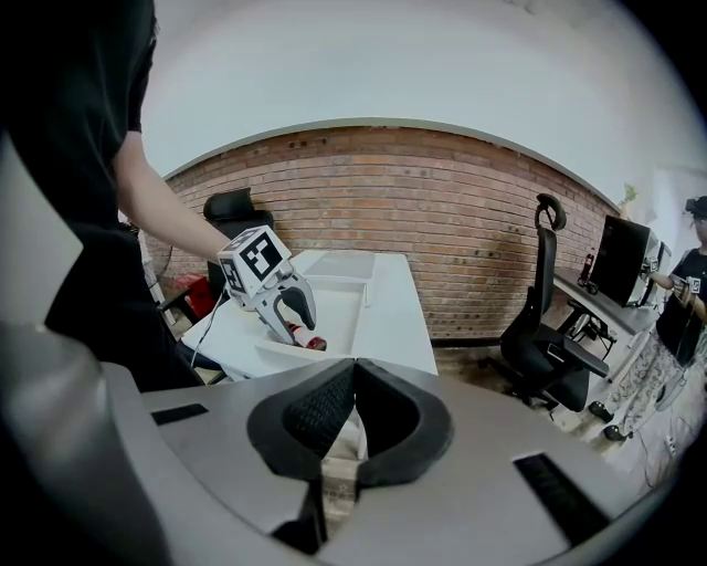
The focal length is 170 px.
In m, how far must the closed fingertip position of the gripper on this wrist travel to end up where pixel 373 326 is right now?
0.30

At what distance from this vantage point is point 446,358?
113.0 cm

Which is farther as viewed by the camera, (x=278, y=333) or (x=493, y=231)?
(x=493, y=231)

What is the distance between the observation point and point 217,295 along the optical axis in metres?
0.95

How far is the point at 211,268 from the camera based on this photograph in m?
0.89

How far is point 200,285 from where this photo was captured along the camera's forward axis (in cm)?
113.2

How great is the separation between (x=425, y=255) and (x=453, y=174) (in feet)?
1.62

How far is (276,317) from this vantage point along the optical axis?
25.6 cm

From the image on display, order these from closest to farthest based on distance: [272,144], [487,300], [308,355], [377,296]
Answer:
[308,355]
[377,296]
[272,144]
[487,300]

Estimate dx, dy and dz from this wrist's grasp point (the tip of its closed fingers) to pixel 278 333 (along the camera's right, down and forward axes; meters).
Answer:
(-0.119, 0.043, 0.151)

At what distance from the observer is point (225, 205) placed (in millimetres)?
788

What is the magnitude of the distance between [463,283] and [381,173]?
2.801 ft

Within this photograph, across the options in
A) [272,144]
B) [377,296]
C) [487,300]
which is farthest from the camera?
[487,300]

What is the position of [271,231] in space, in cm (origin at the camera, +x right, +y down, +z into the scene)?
(-11.9, -6.4, 22.1)

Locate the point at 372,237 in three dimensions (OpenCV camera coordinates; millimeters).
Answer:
(110, -229, 956)

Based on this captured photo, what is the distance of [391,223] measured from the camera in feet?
2.99

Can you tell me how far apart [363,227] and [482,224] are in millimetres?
715

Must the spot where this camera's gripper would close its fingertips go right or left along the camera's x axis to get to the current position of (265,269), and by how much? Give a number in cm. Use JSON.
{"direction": "left", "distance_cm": 11.8}

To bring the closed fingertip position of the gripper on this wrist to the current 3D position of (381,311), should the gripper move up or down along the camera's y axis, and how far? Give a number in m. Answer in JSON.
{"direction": "down", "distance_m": 0.044}

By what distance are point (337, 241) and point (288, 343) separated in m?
0.80

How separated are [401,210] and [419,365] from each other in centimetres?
81.1

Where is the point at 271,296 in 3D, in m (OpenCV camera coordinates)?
(-0.135, 0.034, 0.255)

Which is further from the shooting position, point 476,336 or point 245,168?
point 476,336

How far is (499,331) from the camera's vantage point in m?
1.10

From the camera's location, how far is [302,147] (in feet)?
2.61

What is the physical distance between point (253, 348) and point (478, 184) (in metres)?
1.23
